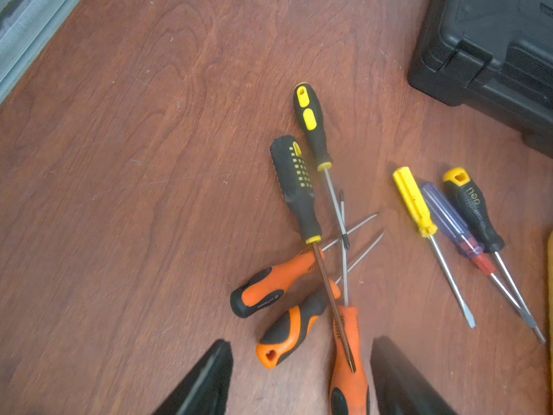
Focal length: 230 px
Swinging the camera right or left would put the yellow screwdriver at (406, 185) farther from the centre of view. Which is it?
Left
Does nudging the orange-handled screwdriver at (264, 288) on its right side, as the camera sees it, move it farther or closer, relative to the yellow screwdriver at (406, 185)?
Farther
